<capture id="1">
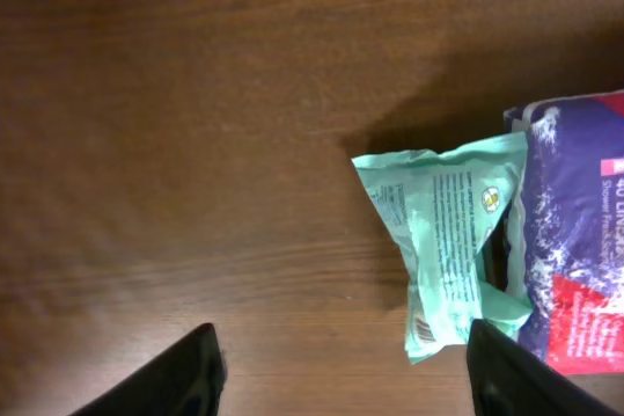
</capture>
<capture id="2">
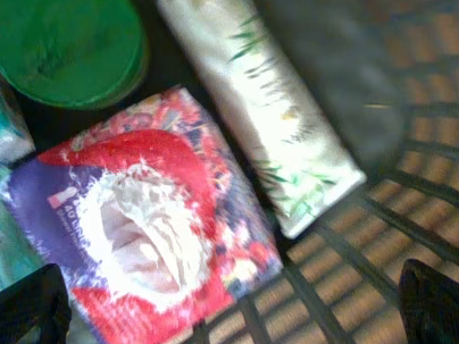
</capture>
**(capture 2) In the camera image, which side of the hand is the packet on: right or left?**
Left.

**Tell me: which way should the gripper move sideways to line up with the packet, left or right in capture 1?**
Right.

